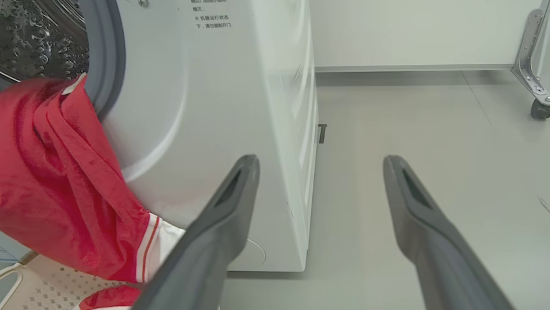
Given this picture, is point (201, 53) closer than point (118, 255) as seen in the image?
Yes

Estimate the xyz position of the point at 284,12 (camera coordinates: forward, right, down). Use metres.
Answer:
(0.387, 0.011, -0.174)

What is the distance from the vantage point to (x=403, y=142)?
783 millimetres

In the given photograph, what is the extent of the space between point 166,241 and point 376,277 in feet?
1.14

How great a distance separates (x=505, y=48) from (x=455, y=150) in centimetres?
38.7

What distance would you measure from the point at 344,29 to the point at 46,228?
2.727 feet

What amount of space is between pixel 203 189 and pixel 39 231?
0.20 meters

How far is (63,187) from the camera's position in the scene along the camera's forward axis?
1.345 ft

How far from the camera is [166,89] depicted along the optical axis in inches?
13.57

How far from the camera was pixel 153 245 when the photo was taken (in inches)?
18.32

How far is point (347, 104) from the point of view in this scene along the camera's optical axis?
951 mm

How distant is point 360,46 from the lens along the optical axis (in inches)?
36.59

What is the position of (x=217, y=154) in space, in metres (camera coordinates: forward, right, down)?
(0.370, -0.065, -0.001)

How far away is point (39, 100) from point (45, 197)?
0.12m

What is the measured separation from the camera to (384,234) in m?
0.59

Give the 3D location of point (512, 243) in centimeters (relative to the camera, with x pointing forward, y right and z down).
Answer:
(52.6, 43.1, 16.2)

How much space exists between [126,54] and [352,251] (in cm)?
47.0

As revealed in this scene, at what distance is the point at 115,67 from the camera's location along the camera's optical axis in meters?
0.34

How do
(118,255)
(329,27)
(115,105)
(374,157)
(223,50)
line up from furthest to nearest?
1. (329,27)
2. (374,157)
3. (118,255)
4. (115,105)
5. (223,50)

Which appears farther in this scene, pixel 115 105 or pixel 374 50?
pixel 374 50

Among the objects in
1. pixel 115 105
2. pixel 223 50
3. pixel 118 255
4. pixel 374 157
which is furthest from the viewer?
pixel 374 157

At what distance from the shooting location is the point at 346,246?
22.93 inches

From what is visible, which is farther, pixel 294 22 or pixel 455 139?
pixel 455 139
